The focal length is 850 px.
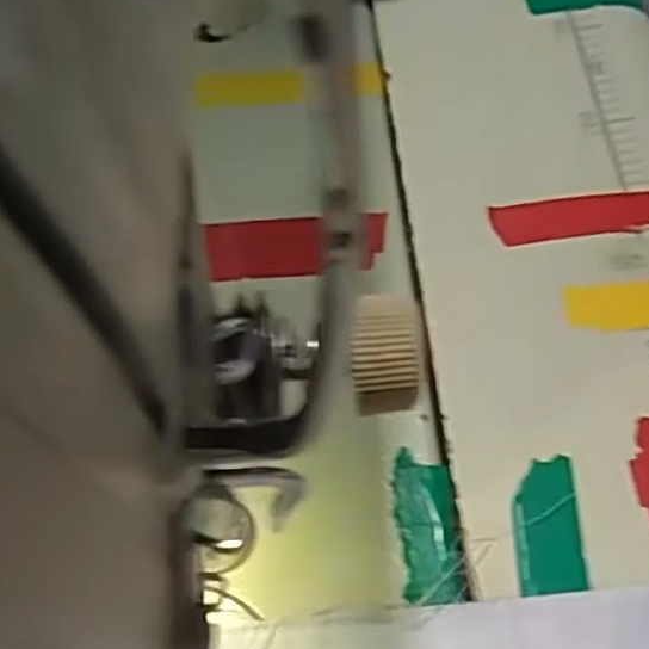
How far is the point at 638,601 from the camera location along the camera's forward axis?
0.231m

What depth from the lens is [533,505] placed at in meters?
0.251

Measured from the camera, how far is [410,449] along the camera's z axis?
0.263 m

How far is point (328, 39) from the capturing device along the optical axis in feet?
1.246

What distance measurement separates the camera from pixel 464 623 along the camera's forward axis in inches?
9.12

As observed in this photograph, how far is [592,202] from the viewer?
0.310m

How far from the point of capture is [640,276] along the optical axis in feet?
0.959

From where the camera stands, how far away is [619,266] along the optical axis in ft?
0.967
